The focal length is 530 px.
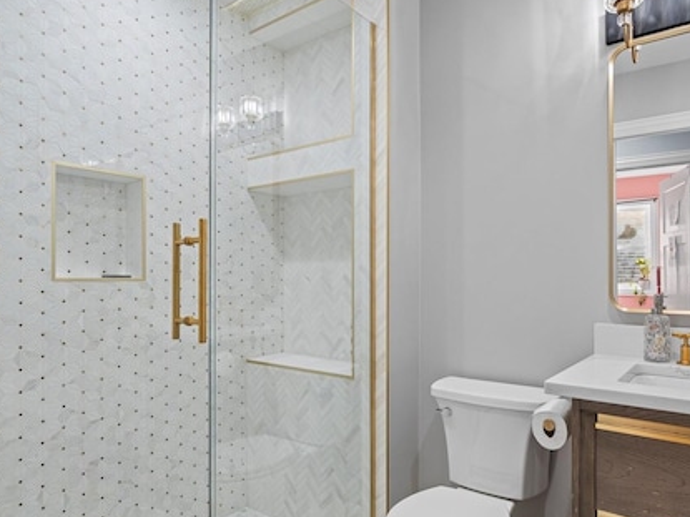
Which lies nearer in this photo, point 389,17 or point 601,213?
point 601,213

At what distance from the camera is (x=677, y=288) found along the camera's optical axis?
1.60 metres

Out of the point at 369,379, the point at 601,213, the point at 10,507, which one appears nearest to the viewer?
the point at 10,507

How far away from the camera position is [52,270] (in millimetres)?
1536

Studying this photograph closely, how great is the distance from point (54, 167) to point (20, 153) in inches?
3.3

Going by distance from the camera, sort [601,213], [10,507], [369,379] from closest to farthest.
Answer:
1. [10,507]
2. [601,213]
3. [369,379]

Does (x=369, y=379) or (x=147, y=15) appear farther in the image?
(x=369, y=379)

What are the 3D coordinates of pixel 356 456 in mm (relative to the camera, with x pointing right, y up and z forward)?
(49, -785, 2060)

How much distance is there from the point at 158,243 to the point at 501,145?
1.29 m

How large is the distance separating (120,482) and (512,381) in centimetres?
139

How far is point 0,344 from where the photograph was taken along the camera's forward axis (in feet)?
4.78

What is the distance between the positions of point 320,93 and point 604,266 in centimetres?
120

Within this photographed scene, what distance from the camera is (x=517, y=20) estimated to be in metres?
1.98

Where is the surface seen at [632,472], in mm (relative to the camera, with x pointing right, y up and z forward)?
(699, -521, 1220)

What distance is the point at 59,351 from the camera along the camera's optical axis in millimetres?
1569

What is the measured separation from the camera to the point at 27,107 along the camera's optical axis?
59.0 inches

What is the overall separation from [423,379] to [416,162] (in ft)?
3.06

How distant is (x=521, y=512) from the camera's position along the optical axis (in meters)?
1.92

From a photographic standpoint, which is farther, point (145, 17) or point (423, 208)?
point (423, 208)

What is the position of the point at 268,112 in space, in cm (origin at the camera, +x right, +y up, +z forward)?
(-26, 50, 184)

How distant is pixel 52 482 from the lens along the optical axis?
154cm

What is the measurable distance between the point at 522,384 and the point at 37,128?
1768 millimetres

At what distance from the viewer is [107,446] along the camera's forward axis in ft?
5.42
